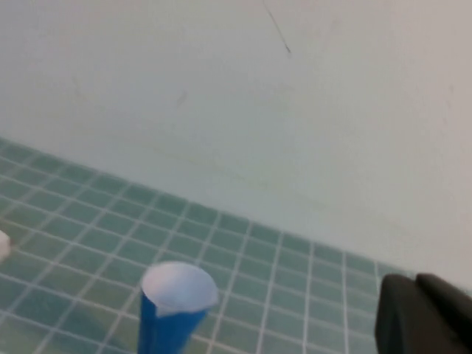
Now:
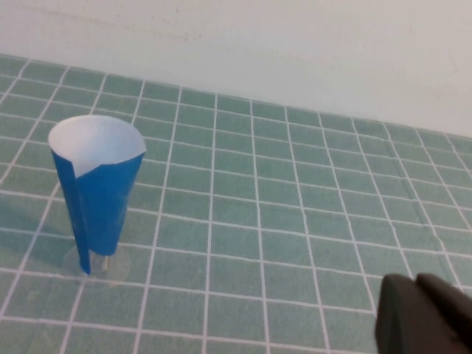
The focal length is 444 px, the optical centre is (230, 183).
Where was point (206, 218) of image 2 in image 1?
[254, 352]
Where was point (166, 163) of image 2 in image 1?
[224, 292]
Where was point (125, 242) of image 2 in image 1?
out of view
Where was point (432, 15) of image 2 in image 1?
out of view
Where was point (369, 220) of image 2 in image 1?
out of view
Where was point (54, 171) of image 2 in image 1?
[128, 286]
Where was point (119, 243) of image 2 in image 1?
out of view
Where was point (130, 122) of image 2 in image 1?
[197, 244]
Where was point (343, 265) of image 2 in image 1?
out of view
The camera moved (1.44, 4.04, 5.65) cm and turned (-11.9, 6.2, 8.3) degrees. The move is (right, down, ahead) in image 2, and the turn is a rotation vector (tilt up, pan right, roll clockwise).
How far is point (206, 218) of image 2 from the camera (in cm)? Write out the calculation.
In image 1: (254, 352)
Lens distortion: small
Corrected for the turn = (254, 352) rotated by (11.9, -6.2, -8.3) degrees = (222, 251)
Disparity in y = 251 - 218 = 33 px
Pixels from centre = 251 - 183 = 68 px
Depth = (focal length * move down - pixels from centre * move ahead) / disparity = (444 * 4.04 - 68 * 5.65) / 33 = (1793.76 - 384.2) / 33 = 1409.56 / 33 = 42.7 cm
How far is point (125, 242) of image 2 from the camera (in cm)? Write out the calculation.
In image 1: out of view, so can't triangulate
Depth ≈ 37.8 cm
